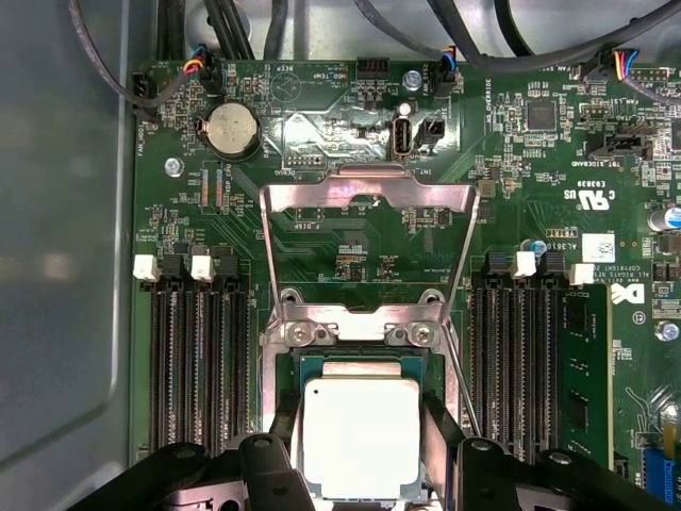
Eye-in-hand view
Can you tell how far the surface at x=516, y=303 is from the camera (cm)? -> I'd estimate 16.4 centimetres.
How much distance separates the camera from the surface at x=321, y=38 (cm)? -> I'd say 18.7 centimetres.
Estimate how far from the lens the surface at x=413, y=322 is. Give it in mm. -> Roughly 164 millimetres from the viewpoint.
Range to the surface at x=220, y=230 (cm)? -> It's about 17.0 centimetres away.
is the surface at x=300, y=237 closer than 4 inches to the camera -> no
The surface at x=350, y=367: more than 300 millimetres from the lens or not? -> no
